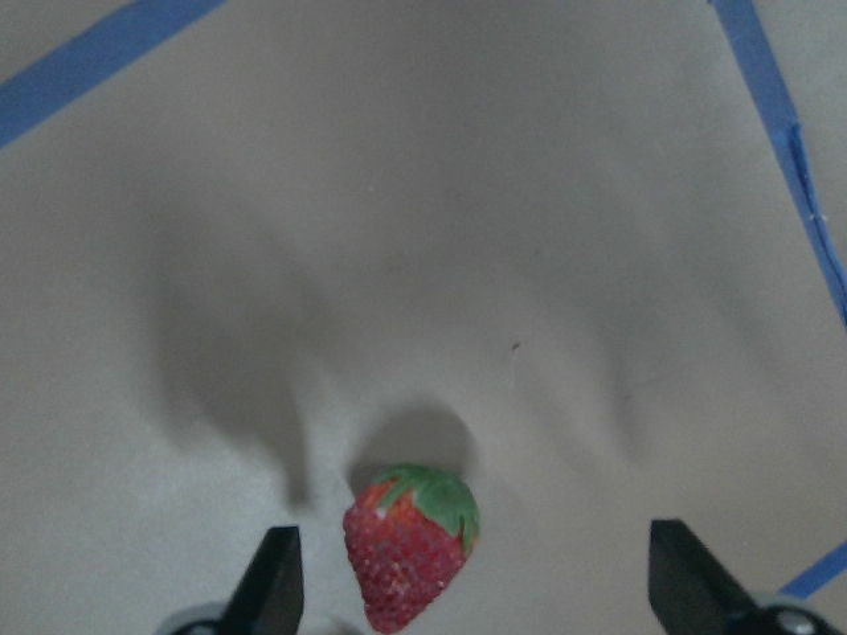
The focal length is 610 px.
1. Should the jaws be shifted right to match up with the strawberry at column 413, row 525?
Nope
